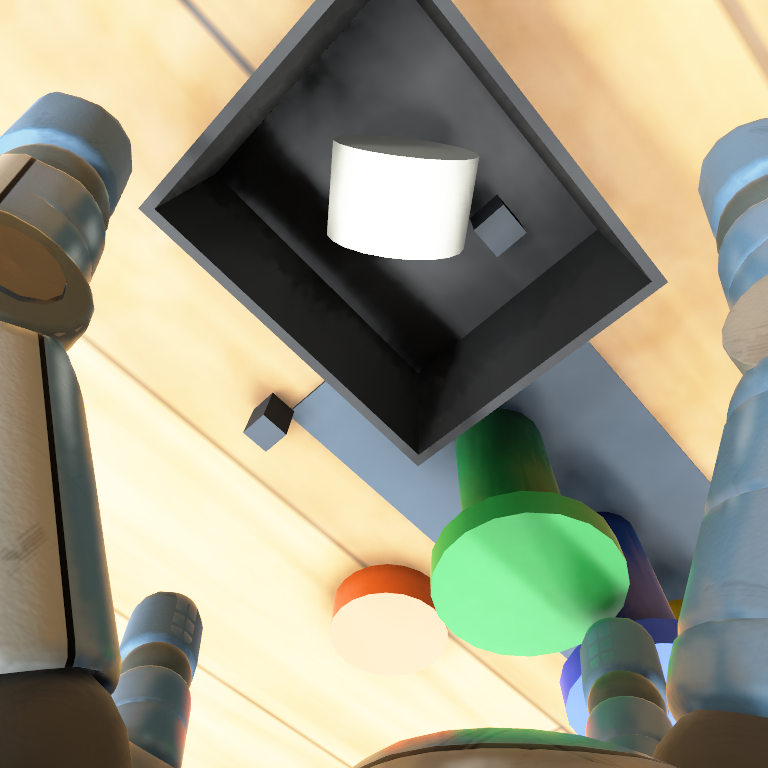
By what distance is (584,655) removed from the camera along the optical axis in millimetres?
177

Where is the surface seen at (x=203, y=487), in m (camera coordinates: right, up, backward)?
(-0.081, -0.047, -0.282)

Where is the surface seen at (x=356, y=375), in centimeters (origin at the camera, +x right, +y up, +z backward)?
(-0.9, 0.3, -19.8)

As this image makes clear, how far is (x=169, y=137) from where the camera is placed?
0.699 ft

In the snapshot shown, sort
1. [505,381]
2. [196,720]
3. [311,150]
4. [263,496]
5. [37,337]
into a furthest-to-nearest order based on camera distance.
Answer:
[196,720] > [263,496] > [311,150] > [505,381] > [37,337]

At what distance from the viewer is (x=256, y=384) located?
10.08 inches

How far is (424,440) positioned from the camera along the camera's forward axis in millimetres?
201

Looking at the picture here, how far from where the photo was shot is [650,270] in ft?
0.545

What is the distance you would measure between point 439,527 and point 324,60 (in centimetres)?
19.3

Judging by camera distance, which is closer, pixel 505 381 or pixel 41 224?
pixel 41 224

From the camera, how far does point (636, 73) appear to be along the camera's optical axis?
0.649 ft

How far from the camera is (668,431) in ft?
0.845

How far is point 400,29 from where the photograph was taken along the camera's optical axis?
19.2 cm

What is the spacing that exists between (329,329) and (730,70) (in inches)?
5.92

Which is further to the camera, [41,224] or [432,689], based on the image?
[432,689]

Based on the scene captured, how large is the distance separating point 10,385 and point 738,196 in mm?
107

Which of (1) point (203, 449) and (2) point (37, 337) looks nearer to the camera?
(2) point (37, 337)

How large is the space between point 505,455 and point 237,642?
19.3 cm

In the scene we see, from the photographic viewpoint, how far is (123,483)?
0.928 ft

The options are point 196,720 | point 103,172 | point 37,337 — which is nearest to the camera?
point 37,337

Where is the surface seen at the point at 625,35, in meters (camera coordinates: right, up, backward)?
(0.075, 0.108, -0.193)

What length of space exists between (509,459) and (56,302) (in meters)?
0.173

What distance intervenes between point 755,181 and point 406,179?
0.091 m
